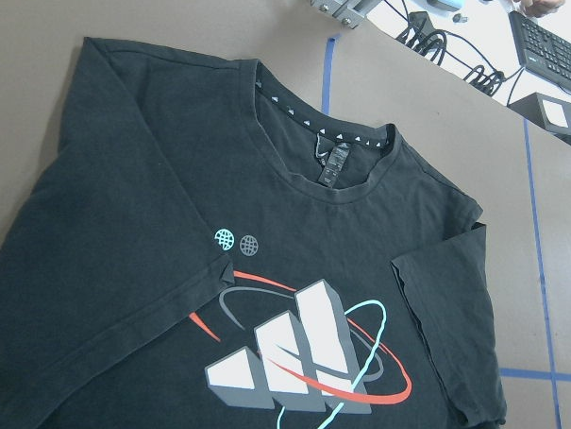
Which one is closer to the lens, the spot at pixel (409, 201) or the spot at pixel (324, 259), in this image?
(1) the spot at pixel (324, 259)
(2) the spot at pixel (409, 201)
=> 1
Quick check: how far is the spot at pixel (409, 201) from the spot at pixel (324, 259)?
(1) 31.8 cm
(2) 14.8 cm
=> 2
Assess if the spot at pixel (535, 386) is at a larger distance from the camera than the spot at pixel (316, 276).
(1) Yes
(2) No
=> 1
